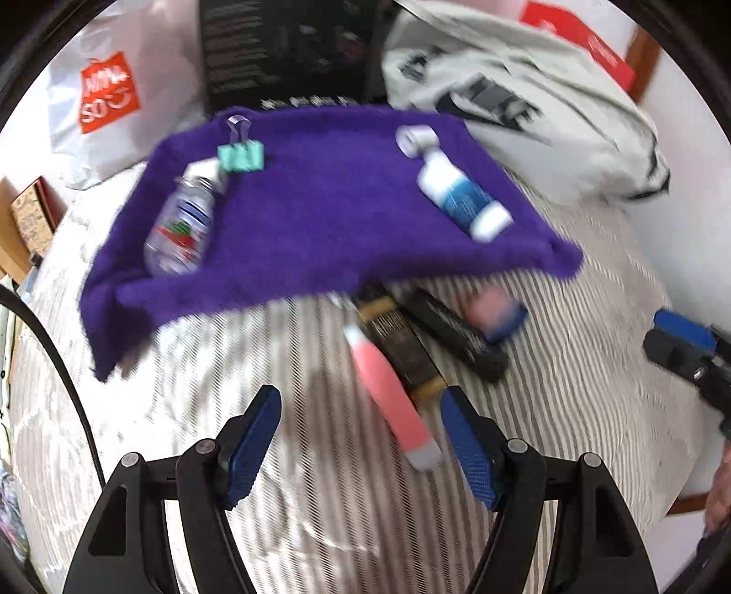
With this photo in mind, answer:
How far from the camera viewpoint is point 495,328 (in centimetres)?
16.1

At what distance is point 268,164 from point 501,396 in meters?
0.270

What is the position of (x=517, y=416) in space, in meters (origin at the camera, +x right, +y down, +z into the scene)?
(0.099, 0.063, 0.150)

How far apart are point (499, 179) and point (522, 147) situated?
0.088 m

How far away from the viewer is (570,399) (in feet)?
0.520

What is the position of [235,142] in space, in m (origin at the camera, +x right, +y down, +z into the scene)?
(-0.117, -0.161, 0.204)

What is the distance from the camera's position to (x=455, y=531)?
11.6cm

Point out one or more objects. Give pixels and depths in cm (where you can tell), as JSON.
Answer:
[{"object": "blue-and-white bottle", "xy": [464, 201], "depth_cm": 18.6}, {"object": "black stick", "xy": [457, 334], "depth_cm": 16.0}, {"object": "clear candy bottle", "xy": [181, 229]}, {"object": "gold-and-black box", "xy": [398, 343], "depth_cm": 15.6}, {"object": "purple towel", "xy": [320, 220], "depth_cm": 19.8}, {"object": "pink tube", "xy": [389, 389], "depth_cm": 14.3}]

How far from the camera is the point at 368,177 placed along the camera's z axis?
22.8cm

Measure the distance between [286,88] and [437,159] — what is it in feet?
0.718

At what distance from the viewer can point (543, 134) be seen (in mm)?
207

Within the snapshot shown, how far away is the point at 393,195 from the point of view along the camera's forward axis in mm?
220

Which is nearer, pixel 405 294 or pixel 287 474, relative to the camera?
pixel 287 474

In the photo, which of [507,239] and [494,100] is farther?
[494,100]

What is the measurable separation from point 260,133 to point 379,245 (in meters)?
0.208

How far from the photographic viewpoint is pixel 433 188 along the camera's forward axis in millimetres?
201

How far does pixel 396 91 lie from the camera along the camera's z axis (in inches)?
10.90

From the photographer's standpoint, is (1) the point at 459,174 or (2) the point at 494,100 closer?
(1) the point at 459,174
